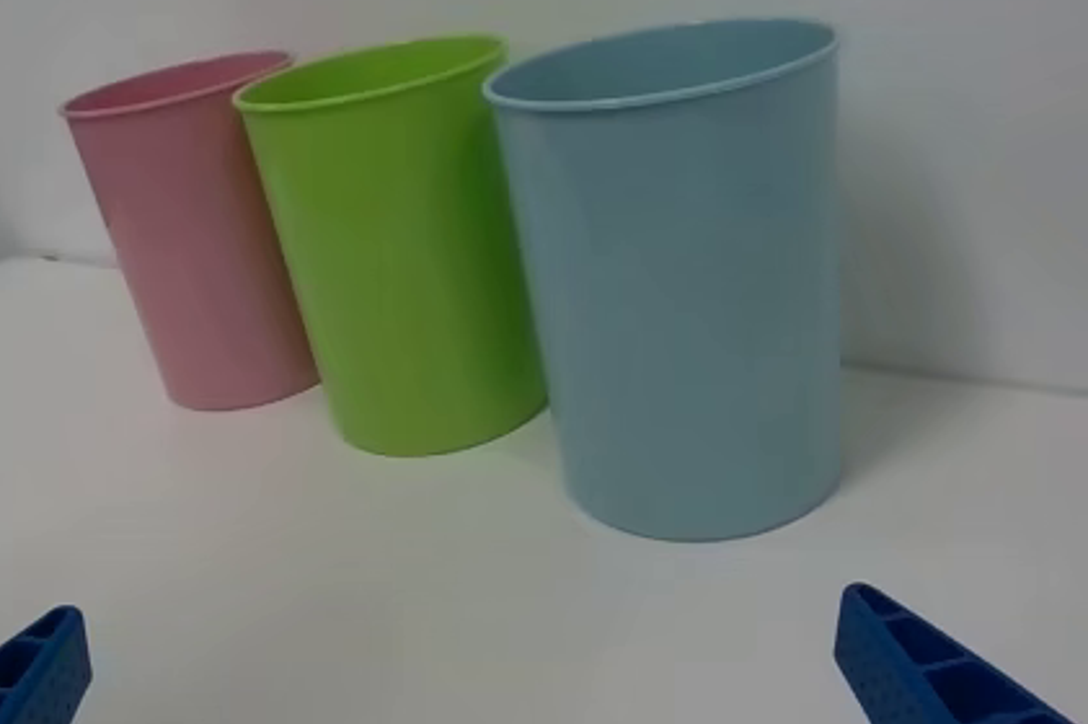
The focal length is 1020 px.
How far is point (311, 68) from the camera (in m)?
0.659
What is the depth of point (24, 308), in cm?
101.8
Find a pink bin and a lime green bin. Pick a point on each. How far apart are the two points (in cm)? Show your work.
Pink bin: pixel (189, 252), depth: about 67.3 cm
Lime green bin: pixel (394, 244), depth: about 55.8 cm
Offset in the image plane: about 14.2 cm
Depth offset = 67.3 - 55.8 = 11.5 cm
Total distance = sqrt(offset in the image plane^2 + depth offset^2) = sqrt(14.2^2 + 11.5^2) = 18.3 cm
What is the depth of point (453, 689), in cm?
43.8
